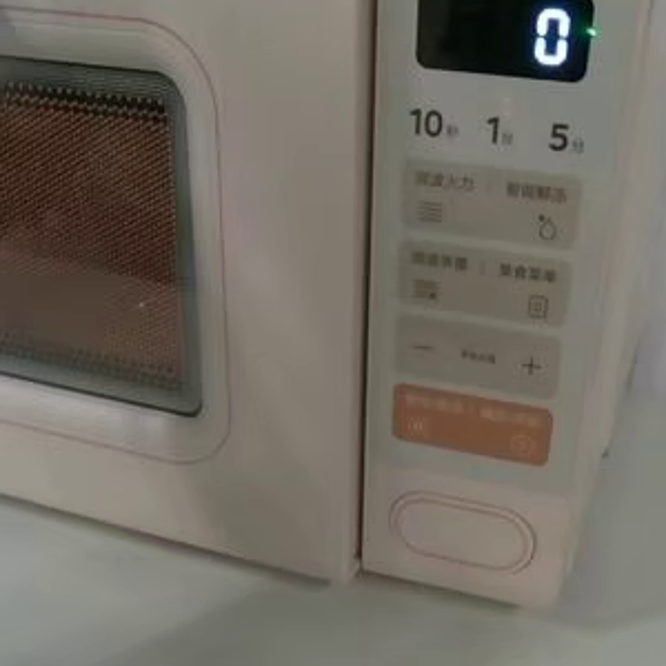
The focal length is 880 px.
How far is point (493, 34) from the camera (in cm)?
25.9
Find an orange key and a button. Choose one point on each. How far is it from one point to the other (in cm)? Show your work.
Orange key: pixel (471, 425), depth ≈ 31.5 cm
Button: pixel (465, 533), depth ≈ 33.7 cm
Difference across the image ≈ 4.2 cm
Depth difference = 33.7 − 31.5 = 2.2 cm
Total distance = √(difference across the image² + depth difference²) = √(4.2² + 2.2²) = 4.7 cm
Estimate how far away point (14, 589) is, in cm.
35.0
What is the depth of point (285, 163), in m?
0.29
